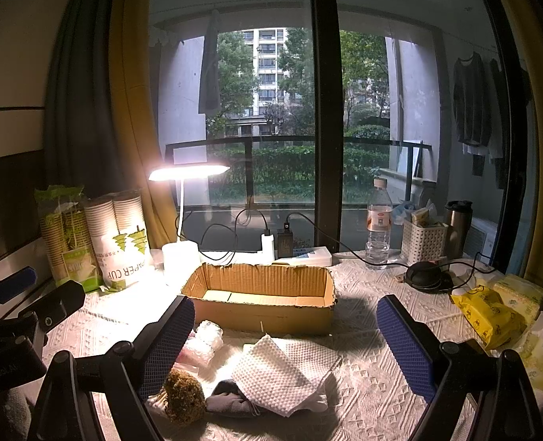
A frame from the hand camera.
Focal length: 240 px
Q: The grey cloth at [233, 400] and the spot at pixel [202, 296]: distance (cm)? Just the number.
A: 27.1
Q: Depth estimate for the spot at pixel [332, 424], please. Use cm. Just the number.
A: 20.4
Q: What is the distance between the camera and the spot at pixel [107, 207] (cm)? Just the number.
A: 44.9
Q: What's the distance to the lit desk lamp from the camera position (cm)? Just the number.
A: 42.7
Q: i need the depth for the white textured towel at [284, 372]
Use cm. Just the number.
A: 25.0
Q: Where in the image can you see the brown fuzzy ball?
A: [183, 398]
